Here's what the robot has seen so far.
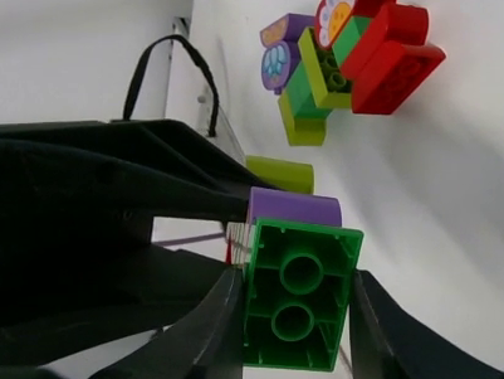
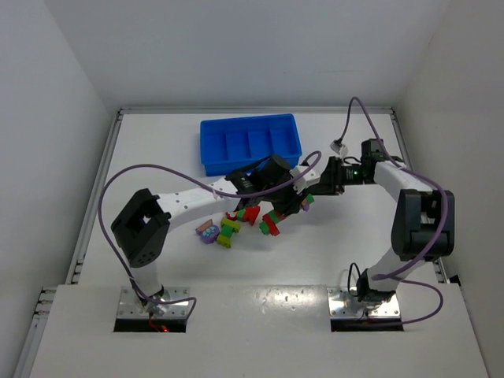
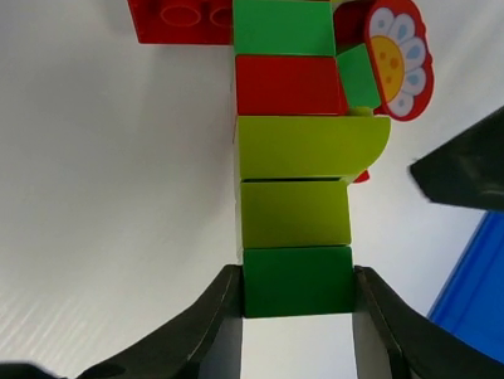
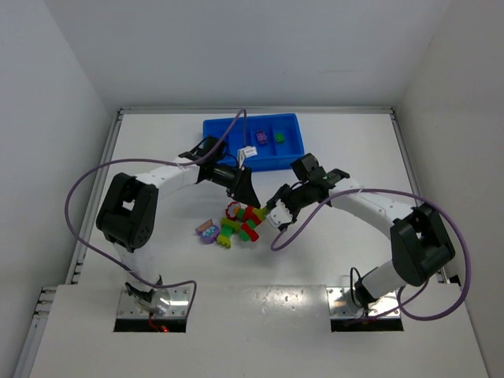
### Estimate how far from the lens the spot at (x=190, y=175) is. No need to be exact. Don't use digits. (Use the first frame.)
Twenty centimetres

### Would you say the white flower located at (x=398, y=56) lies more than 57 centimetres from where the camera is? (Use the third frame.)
No

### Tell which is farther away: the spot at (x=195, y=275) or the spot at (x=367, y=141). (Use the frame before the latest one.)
The spot at (x=195, y=275)

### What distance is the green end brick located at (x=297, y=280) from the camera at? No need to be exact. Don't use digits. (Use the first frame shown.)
Fifteen centimetres

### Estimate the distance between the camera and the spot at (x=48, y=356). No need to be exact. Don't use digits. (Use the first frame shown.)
Eighteen centimetres

